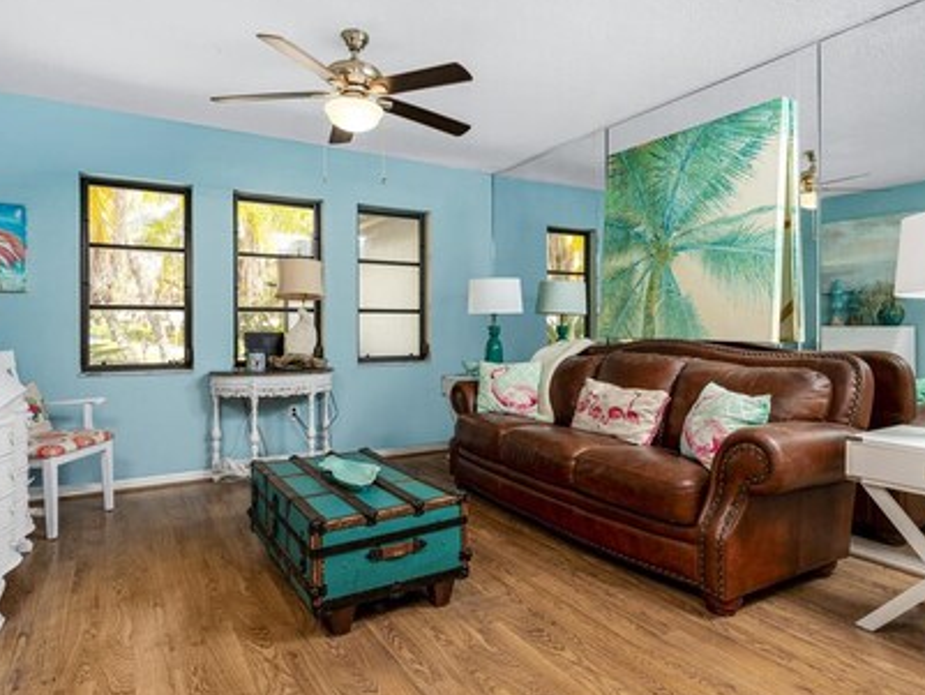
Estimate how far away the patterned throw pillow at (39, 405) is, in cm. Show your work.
Edge pixels: (33, 382), (41, 434)
Real span ≈ 30.4 cm
Apparent span = √((41 − 33)² + (434 − 382)²) = 53 px
Focal length ≈ 580 px
Distance = focal length × real span / apparent span = 580 × 30.4 / 53 = 332.7 cm
